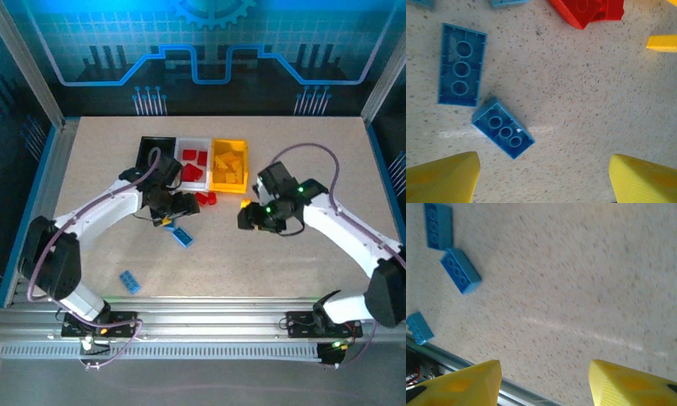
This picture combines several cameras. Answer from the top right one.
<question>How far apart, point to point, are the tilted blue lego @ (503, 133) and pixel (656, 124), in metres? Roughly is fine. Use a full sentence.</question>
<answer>Measured point to point, the tilted blue lego @ (503, 133) and pixel (656, 124) are 0.27m apart.</answer>
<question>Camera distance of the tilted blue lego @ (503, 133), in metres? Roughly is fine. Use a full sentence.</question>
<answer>The tilted blue lego @ (503, 133) appears at a camera distance of 0.17m.</answer>
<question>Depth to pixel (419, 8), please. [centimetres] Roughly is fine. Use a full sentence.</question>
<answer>Measured from the camera, pixel (419, 8) is 13cm away.</answer>
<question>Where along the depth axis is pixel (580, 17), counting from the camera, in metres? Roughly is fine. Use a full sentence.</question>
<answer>Measured from the camera, pixel (580, 17) is 0.15m away.</answer>
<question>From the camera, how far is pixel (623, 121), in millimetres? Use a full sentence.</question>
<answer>Relative to the camera, pixel (623, 121) sits at a depth of 256mm.</answer>
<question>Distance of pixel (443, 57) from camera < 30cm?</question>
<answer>yep</answer>
